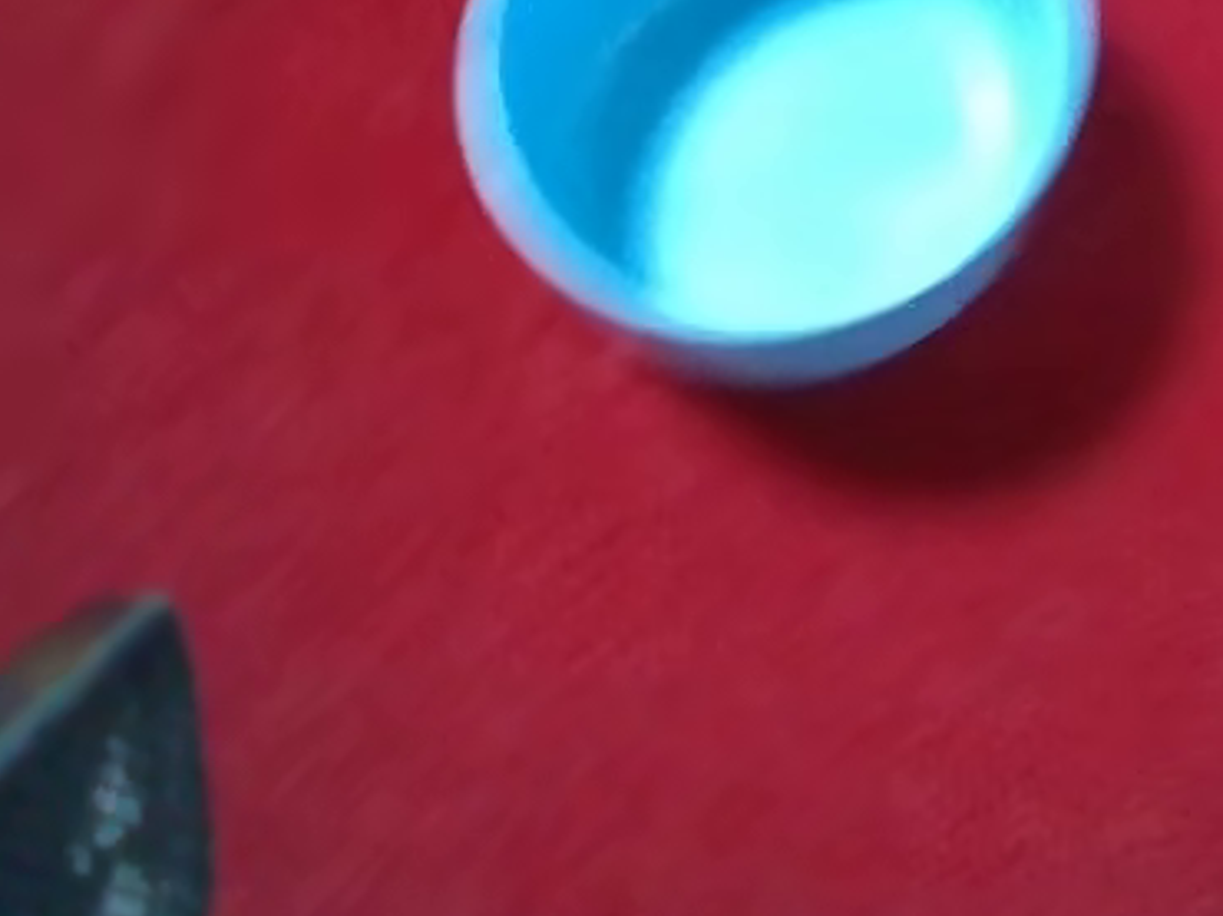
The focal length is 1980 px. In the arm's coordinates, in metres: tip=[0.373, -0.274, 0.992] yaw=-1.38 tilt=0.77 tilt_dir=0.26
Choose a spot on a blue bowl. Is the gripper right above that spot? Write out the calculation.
Blue bowl: pixel (487, 84)
Spot straight below the gripper: (1026, 906)
Gap right in the picture ≈ -0.096 m
Gap up in the picture ≈ 0.143 m
Picture right, in the arm's axes = (cos(yaw), sin(yaw)) = (cos(-1.38), sin(-1.38)) = (0.190, -0.982)
Picture up, in the arm's axes = (-sin(yaw), cos(yaw)) = (0.982, 0.190)
Move = gap right · picture right + gap up · picture up = -0.096 · (0.190, -0.982) + 0.143 · (0.982, 0.190) = (0.122, 0.121) m
Goal = tip + move = (0.373, -0.274) + (0.122, 0.121) = (0.495, -0.153) m
Length of the move = √(0.122² + 0.121²) = 0.172 m
Lined up (within 0.02 m)? 0.172 ≥ 0.02, so no
